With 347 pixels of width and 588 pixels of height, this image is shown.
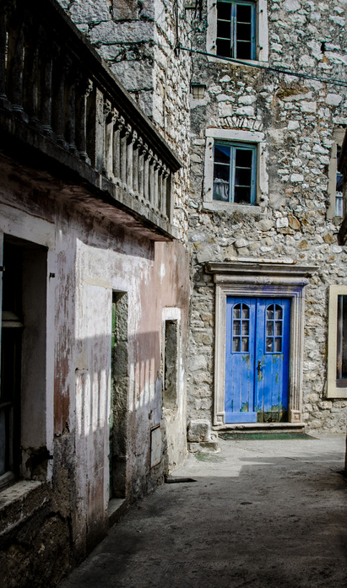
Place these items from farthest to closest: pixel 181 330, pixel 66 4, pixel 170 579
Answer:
1. pixel 181 330
2. pixel 66 4
3. pixel 170 579

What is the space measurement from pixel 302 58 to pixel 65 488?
9.85 meters

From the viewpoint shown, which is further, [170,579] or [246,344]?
[246,344]

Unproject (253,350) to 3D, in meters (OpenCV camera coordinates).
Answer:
(1.49, 1.04, 12.12)

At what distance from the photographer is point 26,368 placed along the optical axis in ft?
14.9

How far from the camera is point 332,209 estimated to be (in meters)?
12.3

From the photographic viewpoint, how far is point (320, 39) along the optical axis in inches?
480

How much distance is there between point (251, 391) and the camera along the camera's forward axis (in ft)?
39.7

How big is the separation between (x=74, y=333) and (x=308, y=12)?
31.3ft

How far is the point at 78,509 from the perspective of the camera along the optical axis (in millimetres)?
5227

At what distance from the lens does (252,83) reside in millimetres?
11963

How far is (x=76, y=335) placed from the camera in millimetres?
5192

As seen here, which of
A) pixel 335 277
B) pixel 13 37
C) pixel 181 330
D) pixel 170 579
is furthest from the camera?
pixel 335 277

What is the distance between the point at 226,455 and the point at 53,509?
616 centimetres

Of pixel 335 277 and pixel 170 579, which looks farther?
pixel 335 277

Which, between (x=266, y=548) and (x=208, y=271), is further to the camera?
(x=208, y=271)

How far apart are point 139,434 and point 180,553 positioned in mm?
1830

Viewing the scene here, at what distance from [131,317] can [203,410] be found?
536cm

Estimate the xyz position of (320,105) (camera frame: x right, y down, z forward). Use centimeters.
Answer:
(278, -357, 1222)

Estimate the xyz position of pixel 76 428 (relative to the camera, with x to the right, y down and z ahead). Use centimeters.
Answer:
(-76, 106, 522)

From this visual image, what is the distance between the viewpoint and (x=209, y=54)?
11582 mm

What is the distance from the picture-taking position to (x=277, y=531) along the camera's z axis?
627 cm

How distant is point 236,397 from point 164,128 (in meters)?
5.42
